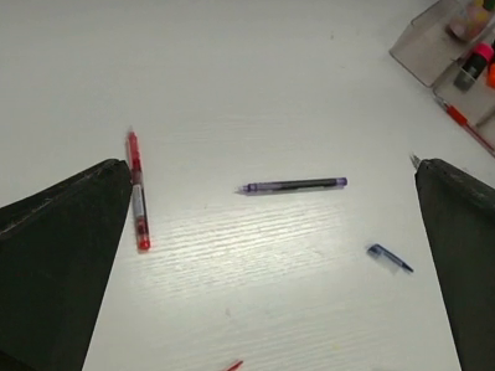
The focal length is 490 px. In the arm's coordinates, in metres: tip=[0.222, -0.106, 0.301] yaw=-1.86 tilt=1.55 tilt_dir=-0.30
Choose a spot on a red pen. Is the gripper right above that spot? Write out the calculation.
Red pen: at (140, 200)
Going straight down, the gripper lands at: (160, 360)
Offset right in the picture ≈ -0.038 m
Offset up in the picture ≈ 0.124 m
Picture right, in the arm's axes = (cos(yaw), sin(yaw)) = (cos(-1.86), sin(-1.86)) = (-0.285, -0.958)
Picture up, in the arm's axes = (-sin(yaw), cos(yaw)) = (0.958, -0.285)
Move = offset right × picture right + offset up × picture up = -0.038 × (-0.285, -0.958) + 0.124 × (0.958, -0.285) = (0.130, 0.001) m
Goal = tip + move = (0.222, -0.106) + (0.130, 0.001) = (0.352, -0.105) m
Distance to move = √(0.130² + 0.001²) = 0.130 m
Lined up (within 0.02 m)? 0.130 ≥ 0.02, so no
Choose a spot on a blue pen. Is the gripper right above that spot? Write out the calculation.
Blue pen: at (377, 251)
Going straight down, the gripper lands at: (160, 360)
Offset right in the picture ≈ 0.196 m
Offset up in the picture ≈ 0.110 m
Picture right, in the arm's axes = (cos(yaw), sin(yaw)) = (cos(-1.86), sin(-1.86)) = (-0.285, -0.958)
Picture up, in the arm's axes = (-sin(yaw), cos(yaw)) = (0.958, -0.285)
Move = offset right × picture right + offset up × picture up = 0.196 × (-0.285, -0.958) + 0.110 × (0.958, -0.285) = (0.050, -0.219) m
Goal = tip + move = (0.222, -0.106) + (0.050, -0.219) = (0.272, -0.325) m
Distance to move = √(0.050² + (-0.219)²) = 0.225 m
Lined up (within 0.02 m)? 0.225 ≥ 0.02, so no
